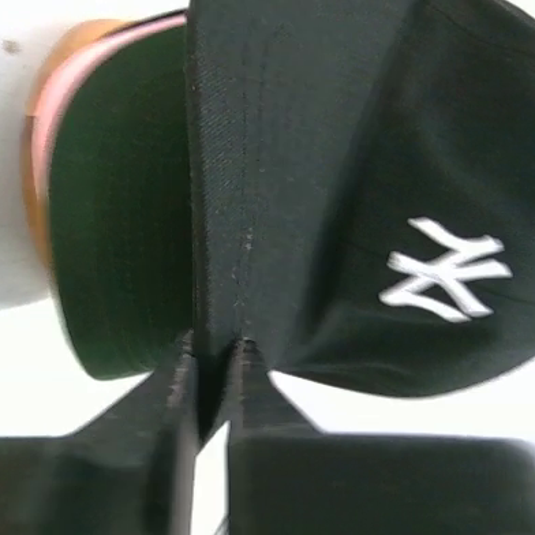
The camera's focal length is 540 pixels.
1. Which side of the image has the white logo at (461, 273) in it, left or right? Answer in JSON.
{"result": "right"}
2. If the robot's rightward approach in the camera view was meant to end in line with the white logo at (461, 273), which error did it make, stopped short or overshot? Answer in JSON.
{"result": "stopped short"}
